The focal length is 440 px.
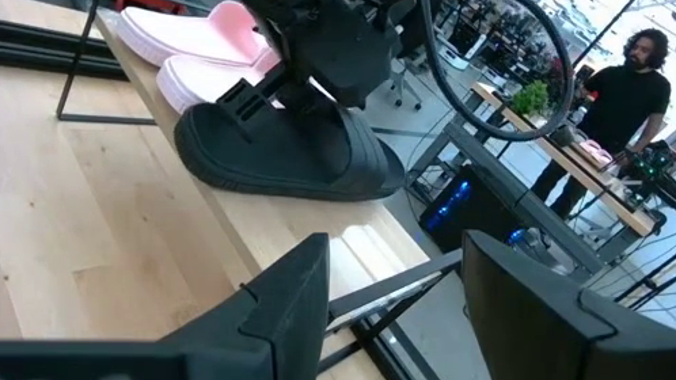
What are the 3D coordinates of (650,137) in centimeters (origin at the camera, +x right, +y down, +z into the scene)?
(189.9, -31.6, 256.1)

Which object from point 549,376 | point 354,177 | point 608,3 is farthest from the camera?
point 608,3

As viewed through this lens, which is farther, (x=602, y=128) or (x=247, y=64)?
(x=602, y=128)

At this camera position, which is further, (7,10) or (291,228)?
(7,10)

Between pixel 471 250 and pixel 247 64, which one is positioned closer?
pixel 471 250

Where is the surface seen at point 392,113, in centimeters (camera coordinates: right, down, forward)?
(50.6, -70.4, 397.9)

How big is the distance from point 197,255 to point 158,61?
8.05 inches

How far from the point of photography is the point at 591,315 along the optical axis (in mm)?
63

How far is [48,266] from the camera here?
0.383 metres

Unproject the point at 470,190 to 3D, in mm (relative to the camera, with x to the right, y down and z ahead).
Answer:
(765, 3, 2505)

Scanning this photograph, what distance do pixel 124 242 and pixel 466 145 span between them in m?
2.546

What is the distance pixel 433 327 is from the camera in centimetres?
202.7

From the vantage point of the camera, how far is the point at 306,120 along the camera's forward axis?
423 millimetres

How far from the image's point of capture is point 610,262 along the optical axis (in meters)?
2.337

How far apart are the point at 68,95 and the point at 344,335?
44.8cm

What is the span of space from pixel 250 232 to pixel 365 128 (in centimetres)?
17.8

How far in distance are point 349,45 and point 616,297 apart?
9.486 feet

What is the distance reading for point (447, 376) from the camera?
1.833 m

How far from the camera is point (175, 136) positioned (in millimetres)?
350

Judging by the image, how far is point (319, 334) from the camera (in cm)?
9.1

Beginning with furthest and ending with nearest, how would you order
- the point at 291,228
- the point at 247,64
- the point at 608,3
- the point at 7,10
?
the point at 608,3 > the point at 7,10 > the point at 247,64 > the point at 291,228

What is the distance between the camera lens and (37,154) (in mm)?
459

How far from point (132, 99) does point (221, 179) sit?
14.42 inches
